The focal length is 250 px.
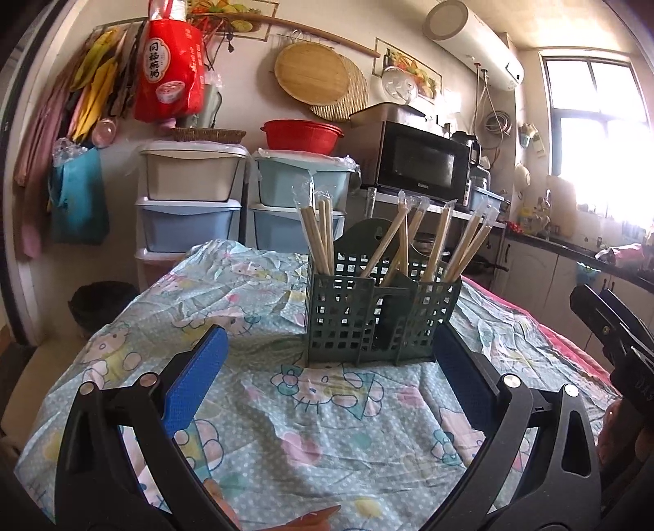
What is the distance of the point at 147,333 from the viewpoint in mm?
244

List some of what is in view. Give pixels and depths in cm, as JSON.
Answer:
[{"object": "cartoon-print cloth", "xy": [261, 400], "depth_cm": 19.7}, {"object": "red basin", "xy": [302, 133], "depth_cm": 73.6}, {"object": "dark green lattice utensil holder", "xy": [379, 314], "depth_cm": 26.6}]

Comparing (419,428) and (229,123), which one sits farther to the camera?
(229,123)

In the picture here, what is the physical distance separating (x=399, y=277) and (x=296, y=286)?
0.233 metres

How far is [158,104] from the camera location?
0.601 meters

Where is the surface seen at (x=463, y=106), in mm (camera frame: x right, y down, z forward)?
(1026, -1150, 1422)

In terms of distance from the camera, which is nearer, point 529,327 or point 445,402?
point 445,402

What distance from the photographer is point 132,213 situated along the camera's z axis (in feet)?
2.618

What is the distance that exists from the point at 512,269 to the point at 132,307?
1832 millimetres

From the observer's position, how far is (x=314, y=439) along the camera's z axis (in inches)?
6.43

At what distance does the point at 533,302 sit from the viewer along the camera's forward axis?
118.0 cm

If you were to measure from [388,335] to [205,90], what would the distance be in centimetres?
101.9

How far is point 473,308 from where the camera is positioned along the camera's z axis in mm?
459

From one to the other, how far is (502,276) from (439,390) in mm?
1571

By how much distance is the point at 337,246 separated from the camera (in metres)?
0.307

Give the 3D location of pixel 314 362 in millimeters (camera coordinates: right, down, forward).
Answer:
(-12, 113, 265)

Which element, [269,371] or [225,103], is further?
[225,103]

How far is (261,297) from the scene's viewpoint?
407mm
